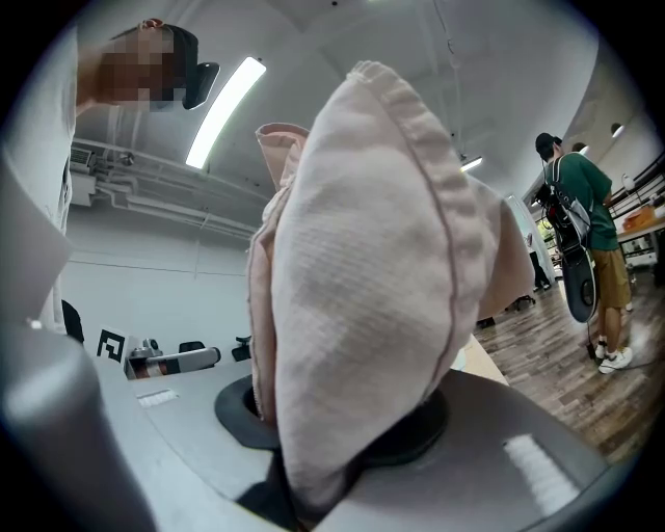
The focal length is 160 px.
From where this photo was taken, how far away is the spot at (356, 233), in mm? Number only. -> 114
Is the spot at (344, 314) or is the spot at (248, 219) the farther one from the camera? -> spot at (248, 219)
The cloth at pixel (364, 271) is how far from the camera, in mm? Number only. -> 114
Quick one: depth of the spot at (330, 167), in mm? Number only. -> 115
